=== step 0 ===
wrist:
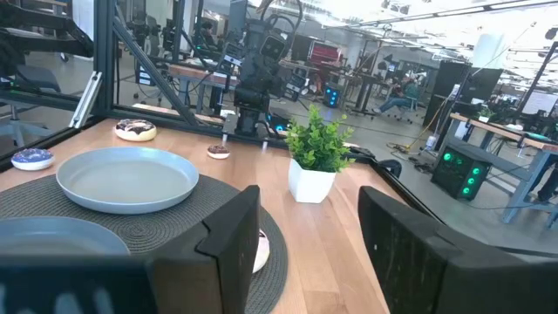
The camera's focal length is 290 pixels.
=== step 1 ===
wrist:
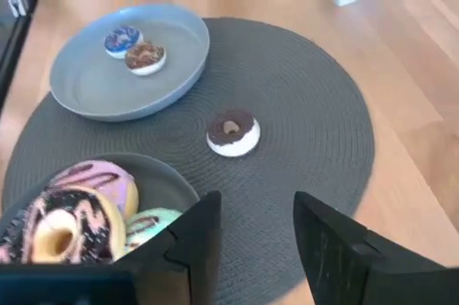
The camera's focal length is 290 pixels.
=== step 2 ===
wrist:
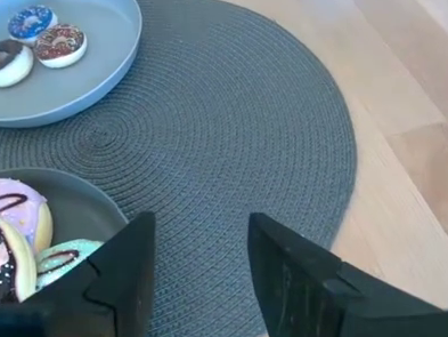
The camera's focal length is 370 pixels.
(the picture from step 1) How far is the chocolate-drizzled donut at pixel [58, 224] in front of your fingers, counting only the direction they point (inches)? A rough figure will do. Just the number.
3
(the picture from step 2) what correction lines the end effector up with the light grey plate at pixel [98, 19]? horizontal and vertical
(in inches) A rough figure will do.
3 to the left / 3 up
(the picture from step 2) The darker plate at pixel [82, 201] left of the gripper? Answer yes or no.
Yes.
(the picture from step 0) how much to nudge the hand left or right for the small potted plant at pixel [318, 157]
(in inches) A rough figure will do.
2 to the right
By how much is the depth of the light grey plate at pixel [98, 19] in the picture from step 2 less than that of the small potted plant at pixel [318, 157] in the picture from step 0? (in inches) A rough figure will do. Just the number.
4
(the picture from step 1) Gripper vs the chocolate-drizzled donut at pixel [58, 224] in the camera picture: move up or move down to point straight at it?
down
